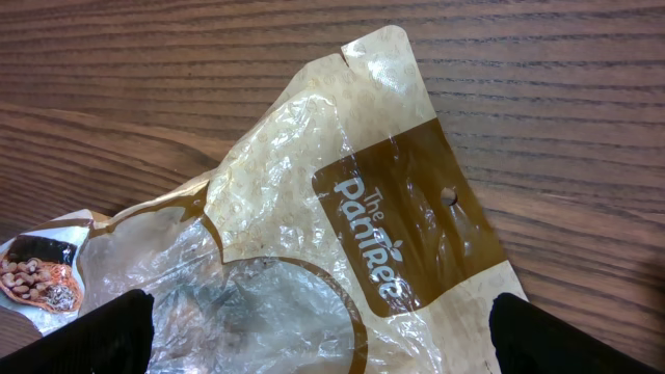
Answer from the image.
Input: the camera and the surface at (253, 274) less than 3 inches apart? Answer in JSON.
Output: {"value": false}
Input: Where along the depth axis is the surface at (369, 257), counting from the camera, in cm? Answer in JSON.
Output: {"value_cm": 15.3}
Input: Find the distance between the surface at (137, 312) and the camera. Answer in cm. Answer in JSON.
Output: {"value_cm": 8.8}
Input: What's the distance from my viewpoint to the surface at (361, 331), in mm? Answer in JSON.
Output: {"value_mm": 155}
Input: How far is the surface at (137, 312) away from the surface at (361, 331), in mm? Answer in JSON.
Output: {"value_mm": 100}
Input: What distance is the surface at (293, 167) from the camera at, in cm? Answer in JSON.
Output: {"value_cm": 15.4}
